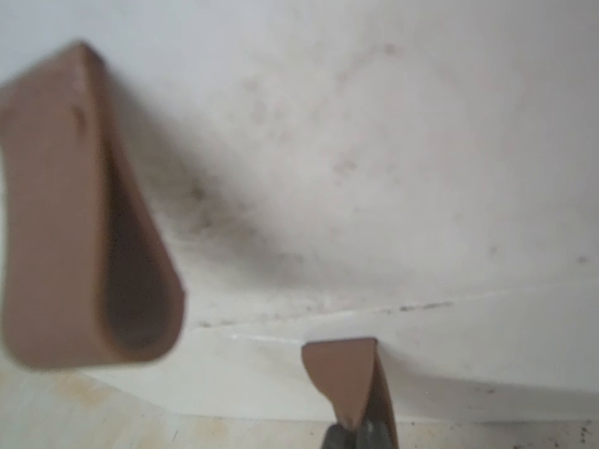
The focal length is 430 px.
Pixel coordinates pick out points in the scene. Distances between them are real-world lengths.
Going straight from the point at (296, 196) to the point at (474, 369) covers 2.6 inches.
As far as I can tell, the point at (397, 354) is 4.0 inches from the camera.
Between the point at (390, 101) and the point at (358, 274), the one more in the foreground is the point at (390, 101).
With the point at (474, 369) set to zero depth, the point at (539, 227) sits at -1.7 inches.
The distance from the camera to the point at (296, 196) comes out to 2.4 inches.
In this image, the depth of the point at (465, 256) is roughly 2.5 inches.
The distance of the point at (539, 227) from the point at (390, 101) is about 1.1 inches.
